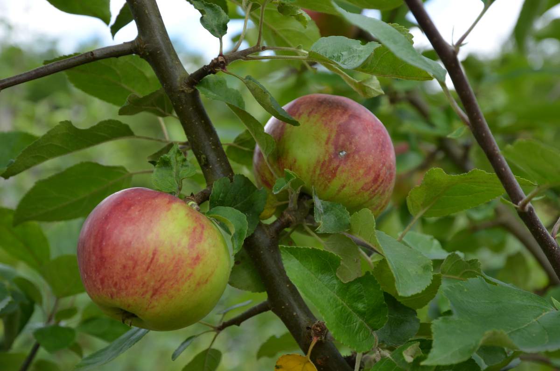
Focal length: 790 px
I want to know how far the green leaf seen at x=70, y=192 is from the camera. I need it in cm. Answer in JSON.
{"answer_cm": 46.1}
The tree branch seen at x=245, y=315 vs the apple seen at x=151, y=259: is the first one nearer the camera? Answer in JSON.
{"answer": false}
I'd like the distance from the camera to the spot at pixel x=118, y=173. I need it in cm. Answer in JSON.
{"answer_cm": 47.1}
